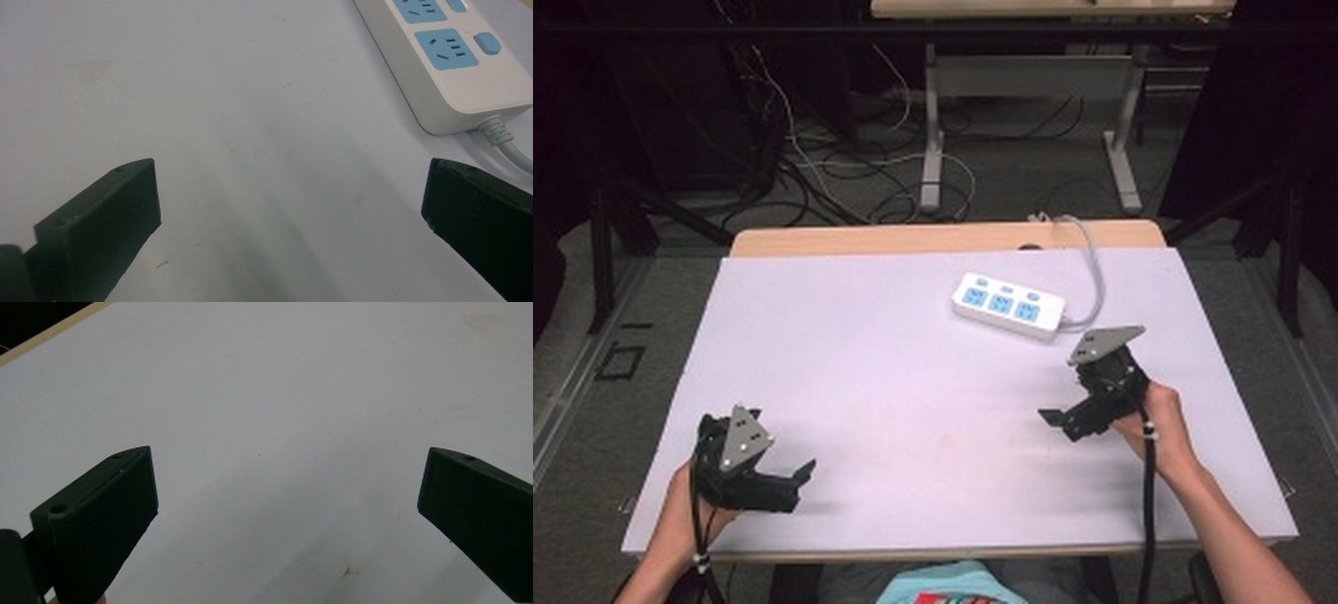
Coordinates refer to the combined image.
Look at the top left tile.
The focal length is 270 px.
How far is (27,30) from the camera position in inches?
7.68

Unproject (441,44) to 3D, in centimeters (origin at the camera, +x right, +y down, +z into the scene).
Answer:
(11.9, -7.1, 18.3)

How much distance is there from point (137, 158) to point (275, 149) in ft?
0.269

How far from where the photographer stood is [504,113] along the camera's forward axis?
0.172 metres

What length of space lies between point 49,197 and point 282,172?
0.422ft

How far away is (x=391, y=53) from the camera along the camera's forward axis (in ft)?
0.663

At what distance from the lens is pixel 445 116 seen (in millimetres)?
167

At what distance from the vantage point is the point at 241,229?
5.85 inches

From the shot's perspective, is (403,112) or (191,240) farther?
(403,112)

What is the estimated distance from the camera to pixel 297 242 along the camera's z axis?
5.83 inches

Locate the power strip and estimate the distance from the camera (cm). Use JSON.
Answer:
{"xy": [439, 57], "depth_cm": 17.8}

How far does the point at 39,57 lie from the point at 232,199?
16.7 cm

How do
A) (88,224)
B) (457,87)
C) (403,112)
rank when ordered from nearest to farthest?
1. (88,224)
2. (457,87)
3. (403,112)

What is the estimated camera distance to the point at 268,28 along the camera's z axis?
21.7 centimetres

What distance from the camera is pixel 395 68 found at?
7.90 inches

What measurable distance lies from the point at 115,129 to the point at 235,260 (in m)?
0.107

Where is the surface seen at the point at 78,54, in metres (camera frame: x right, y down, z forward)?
(-0.131, -0.067, 0.190)

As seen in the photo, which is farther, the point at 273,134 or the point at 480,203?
the point at 273,134
